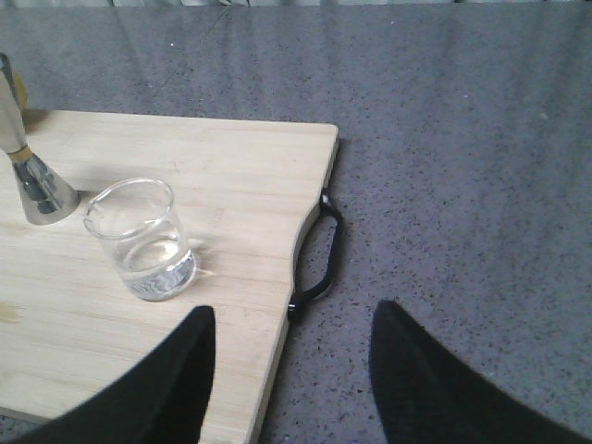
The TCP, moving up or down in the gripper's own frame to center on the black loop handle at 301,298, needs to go 73 millimetres down.
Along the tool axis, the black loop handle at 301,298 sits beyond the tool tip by 139 millimetres.
